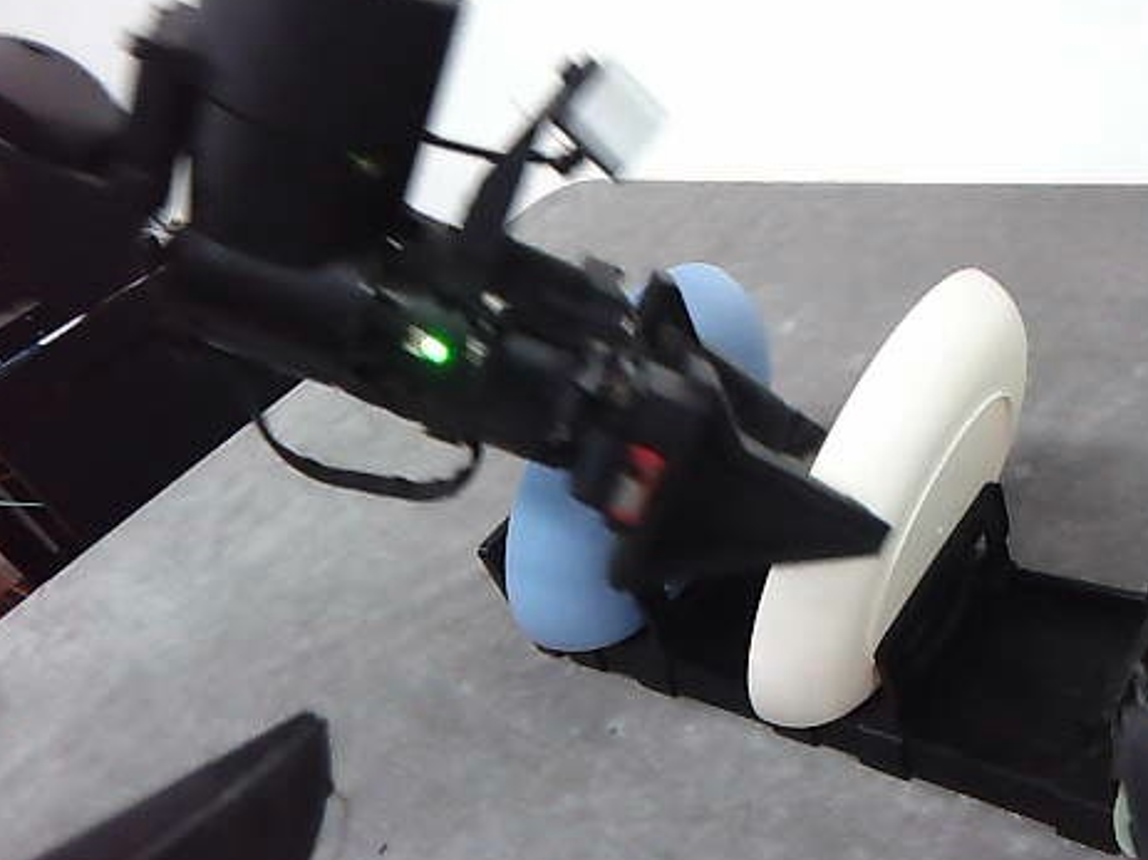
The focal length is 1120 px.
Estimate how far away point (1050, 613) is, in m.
0.513
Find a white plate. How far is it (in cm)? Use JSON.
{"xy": [921, 432], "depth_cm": 36.6}
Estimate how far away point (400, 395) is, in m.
0.338
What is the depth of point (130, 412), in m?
1.659
